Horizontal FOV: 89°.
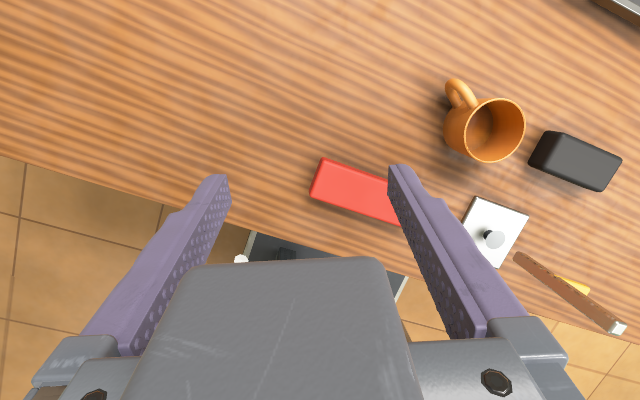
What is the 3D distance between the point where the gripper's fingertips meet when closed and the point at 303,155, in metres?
0.244

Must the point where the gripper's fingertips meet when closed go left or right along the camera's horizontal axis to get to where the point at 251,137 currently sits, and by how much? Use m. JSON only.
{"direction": "left", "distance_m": 0.077}

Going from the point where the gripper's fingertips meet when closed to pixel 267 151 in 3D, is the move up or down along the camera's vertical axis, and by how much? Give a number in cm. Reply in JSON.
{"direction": "up", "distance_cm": 5.1}

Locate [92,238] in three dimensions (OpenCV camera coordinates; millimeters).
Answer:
(-835, 141, 1201)

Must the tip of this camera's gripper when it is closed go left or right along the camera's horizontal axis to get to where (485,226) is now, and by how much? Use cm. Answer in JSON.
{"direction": "right", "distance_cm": 23.5}

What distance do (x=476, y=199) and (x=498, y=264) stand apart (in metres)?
0.112

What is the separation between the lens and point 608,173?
41.4 cm

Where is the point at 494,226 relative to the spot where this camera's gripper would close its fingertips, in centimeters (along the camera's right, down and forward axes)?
(24.8, 4.5, 28.6)

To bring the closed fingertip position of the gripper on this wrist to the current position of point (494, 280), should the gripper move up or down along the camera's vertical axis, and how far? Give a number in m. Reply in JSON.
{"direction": "down", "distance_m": 0.030}

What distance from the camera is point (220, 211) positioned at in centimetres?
15.0

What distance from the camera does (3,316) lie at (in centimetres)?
126.8

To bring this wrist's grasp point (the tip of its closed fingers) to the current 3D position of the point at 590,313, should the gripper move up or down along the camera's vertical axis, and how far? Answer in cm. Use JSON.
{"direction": "down", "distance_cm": 11.1}

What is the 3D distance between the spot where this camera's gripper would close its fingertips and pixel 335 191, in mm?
232

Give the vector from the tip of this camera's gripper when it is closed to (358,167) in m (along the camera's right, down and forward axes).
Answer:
(0.055, -0.033, 0.250)

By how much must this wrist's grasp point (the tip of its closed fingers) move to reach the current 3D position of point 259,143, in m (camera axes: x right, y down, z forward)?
(-0.068, -0.060, 0.229)

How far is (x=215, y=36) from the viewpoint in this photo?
35.7 centimetres

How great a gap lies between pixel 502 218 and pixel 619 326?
7.63 inches

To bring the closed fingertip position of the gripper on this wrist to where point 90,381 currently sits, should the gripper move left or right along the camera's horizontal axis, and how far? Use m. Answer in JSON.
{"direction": "left", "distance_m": 0.035}

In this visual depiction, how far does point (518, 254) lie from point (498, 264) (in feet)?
0.301

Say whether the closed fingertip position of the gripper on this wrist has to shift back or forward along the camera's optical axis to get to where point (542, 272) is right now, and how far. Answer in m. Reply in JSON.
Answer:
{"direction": "forward", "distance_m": 0.185}
